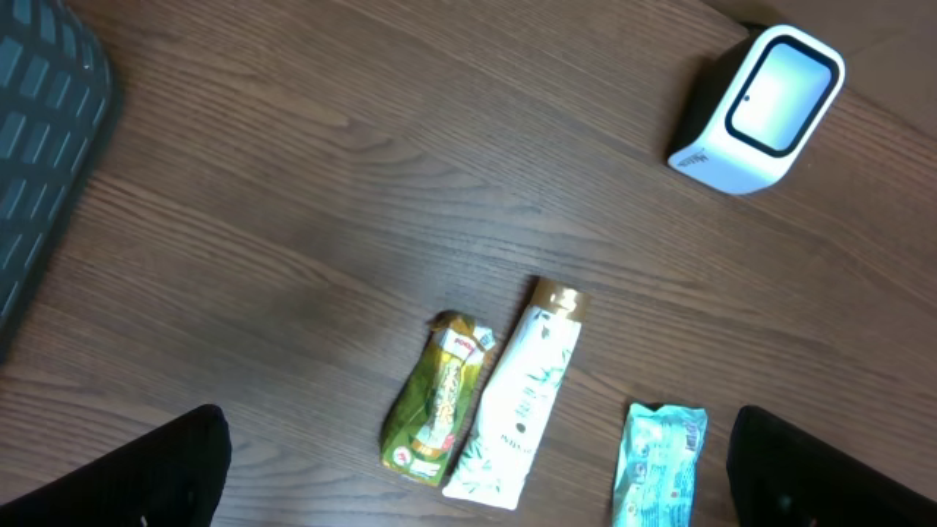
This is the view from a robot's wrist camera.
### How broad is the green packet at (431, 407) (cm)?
5.6cm

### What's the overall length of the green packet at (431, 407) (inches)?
5.3in

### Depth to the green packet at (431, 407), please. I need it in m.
0.383m

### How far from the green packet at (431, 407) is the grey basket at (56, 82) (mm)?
331mm

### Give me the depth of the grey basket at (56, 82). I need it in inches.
11.4in

